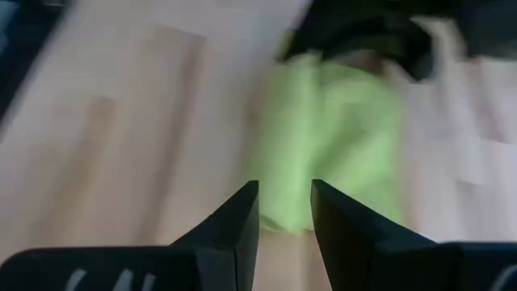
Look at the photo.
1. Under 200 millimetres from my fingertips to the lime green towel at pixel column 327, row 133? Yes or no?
Yes
